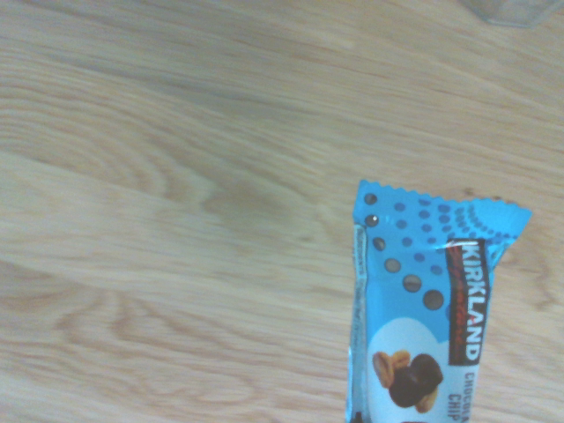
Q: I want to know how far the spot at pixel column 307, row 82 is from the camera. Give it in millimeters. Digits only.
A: 273
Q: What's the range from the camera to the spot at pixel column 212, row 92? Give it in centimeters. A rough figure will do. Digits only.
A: 27
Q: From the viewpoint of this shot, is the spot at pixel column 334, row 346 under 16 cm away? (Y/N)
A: N.
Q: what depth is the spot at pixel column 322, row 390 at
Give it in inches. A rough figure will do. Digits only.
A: 10
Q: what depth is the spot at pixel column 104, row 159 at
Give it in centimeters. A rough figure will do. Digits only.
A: 26
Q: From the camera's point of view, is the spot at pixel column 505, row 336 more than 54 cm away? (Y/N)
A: N.
